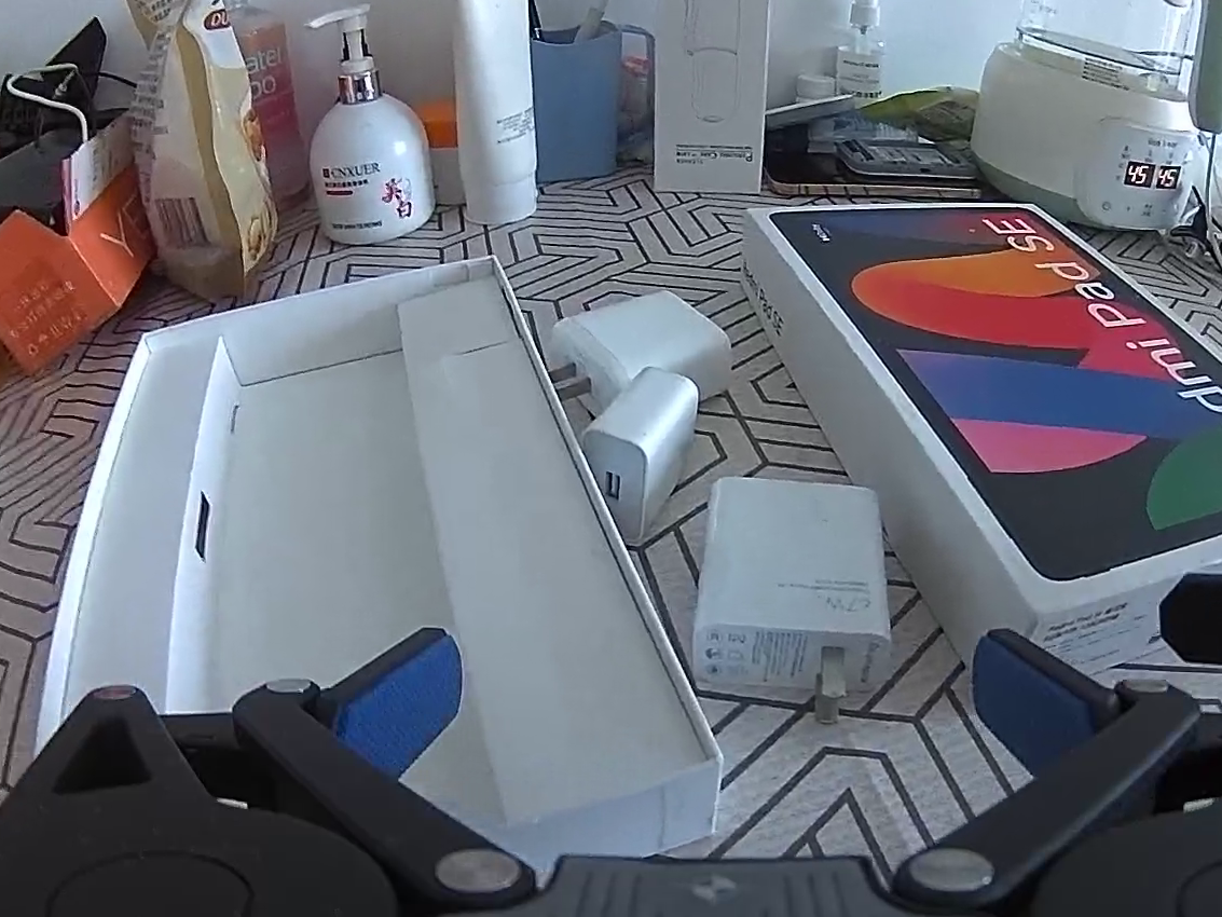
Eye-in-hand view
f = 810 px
Q: Measuring sideways from the orange box @ <38, 286>, which edge of the frame, left or right, could a ruler reach only in the longest distance?
A: Right
Q: In normalised coordinates running from -1 at the left edge to +1 at the right edge, is the orange box @ <38, 286>'s horizontal coordinate negative or positive?
A: Negative
